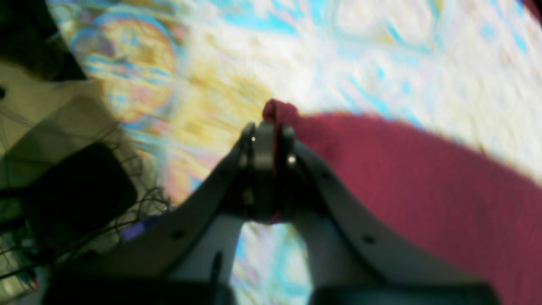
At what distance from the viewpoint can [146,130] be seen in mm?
173

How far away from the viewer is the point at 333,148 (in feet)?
0.52

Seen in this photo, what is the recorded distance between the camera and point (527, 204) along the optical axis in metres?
0.16

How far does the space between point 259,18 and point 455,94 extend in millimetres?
153

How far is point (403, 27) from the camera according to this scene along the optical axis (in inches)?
6.58

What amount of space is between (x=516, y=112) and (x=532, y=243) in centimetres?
9.0

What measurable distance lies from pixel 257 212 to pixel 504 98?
194 millimetres

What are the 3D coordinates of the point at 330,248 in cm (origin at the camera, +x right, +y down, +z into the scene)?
(1.8, 2.8, 6.8)

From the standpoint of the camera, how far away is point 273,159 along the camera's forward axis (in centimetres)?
9.6

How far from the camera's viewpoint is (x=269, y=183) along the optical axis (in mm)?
96

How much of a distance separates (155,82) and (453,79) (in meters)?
0.22

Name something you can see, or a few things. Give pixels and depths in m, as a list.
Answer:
- t-shirt (402,178): 0.155 m
- table (338,64): 0.169 m

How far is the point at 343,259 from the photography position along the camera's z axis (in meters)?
0.06

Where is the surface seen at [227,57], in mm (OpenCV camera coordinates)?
(-32, -71, 171)

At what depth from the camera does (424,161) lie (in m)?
0.16
